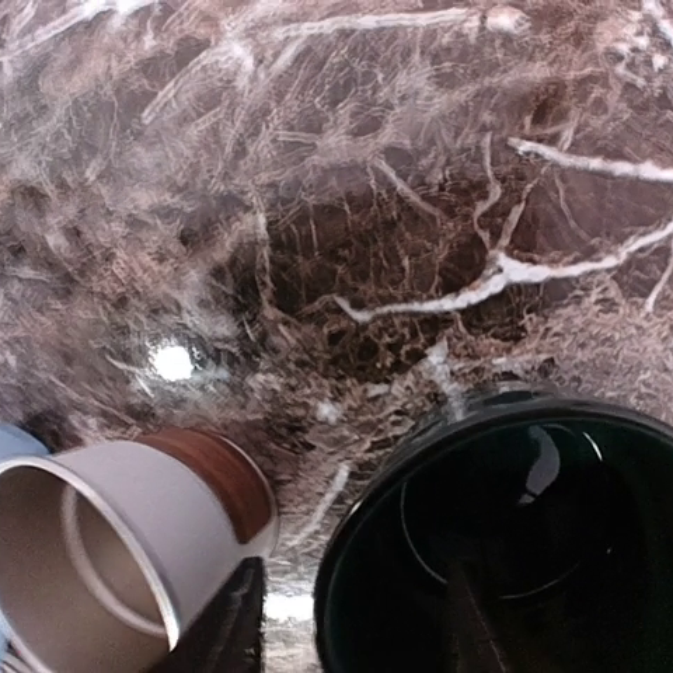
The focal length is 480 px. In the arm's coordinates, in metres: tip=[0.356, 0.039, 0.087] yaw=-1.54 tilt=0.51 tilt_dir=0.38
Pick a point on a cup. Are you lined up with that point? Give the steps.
Cup: pixel (105, 546)
Spot straight below the gripper: (357, 581)
Offset right in the picture: about -0.107 m
Offset up in the picture: about -0.025 m, ignoring height (the point only appears above the landing spot because of the viewpoint)
Picture right, in the arm's axes = (cos(yaw), sin(yaw)) = (cos(-1.54), sin(-1.54)) = (0.031, -1.000)
Picture up, in the arm's axes = (-sin(yaw), cos(yaw)) = (1.000, 0.031)
Move = offset right * picture right + offset up * picture up = -0.107 * (0.031, -1.000) + (-0.025) * (1.000, 0.031) = (-0.028, 0.106) m
Target = tip + move = (0.356, 0.039) + (-0.028, 0.106) = (0.328, 0.145) m
Length of the move = sqrt((-0.028)^2 + 0.106^2) = 0.110 m
Lined up (within 0.02 m)? 0.110 >= 0.02, so no
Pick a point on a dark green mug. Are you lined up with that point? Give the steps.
Dark green mug: pixel (541, 532)
Spot straight below the gripper: (357, 581)
Offset right in the picture: about 0.052 m
Offset up in the picture: about -0.013 m, ignoring height (the point only appears above the landing spot because of the viewpoint)
Picture right, in the arm's axes = (cos(yaw), sin(yaw)) = (cos(-1.54), sin(-1.54)) = (0.031, -1.000)
Picture up, in the arm's axes = (-sin(yaw), cos(yaw)) = (1.000, 0.031)
Move = offset right * picture right + offset up * picture up = 0.052 * (0.031, -1.000) + (-0.013) * (1.000, 0.031) = (-0.011, -0.052) m
Target = tip + move = (0.356, 0.039) + (-0.011, -0.052) = (0.345, -0.013) m
Length of the move = sqrt((-0.011)^2 + (-0.052)^2) = 0.053 m
Lined up (within 0.02 m)? 0.053 >= 0.02, so no
